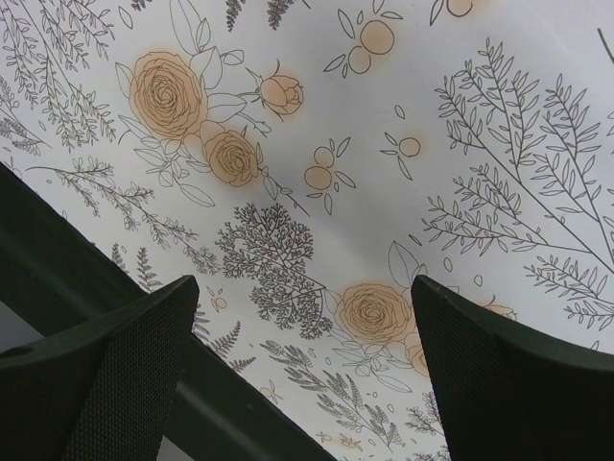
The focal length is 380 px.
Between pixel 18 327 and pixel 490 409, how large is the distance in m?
0.357

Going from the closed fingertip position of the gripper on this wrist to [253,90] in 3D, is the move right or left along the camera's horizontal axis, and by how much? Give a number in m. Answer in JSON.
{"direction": "left", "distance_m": 0.022}

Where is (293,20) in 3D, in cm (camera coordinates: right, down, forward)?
(-0.5, -8.3, 14.4)

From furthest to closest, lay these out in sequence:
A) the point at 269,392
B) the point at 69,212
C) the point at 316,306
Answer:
the point at 269,392
the point at 69,212
the point at 316,306

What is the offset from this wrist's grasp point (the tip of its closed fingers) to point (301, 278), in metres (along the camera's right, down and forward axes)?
(-0.002, 0.004, 0.050)

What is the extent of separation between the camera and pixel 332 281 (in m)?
0.194

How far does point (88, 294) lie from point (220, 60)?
190 millimetres

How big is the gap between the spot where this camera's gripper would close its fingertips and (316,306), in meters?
0.059

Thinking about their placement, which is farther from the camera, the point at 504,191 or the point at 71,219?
the point at 71,219

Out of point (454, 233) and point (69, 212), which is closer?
point (454, 233)

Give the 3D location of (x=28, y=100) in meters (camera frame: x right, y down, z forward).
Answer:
(-0.148, -0.071, 0.198)

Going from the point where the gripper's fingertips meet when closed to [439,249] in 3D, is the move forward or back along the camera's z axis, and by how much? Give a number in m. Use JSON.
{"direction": "forward", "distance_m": 0.020}

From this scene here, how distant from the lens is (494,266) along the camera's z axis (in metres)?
0.166

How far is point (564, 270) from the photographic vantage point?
0.157 m

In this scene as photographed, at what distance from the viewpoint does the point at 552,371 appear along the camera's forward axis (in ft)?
0.208

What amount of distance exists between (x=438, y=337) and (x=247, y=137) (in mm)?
116

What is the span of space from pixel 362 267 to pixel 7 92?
0.210 m

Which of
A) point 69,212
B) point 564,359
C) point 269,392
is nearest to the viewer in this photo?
point 564,359

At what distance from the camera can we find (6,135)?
8.42 inches

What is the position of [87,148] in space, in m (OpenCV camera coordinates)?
(-0.118, -0.046, 0.201)

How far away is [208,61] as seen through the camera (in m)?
0.161

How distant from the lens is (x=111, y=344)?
0.085 m

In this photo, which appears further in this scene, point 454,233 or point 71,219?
point 71,219

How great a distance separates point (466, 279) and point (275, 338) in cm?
11.4

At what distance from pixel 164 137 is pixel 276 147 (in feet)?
0.193

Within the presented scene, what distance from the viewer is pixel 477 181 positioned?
0.498 feet

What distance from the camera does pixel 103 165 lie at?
204 millimetres
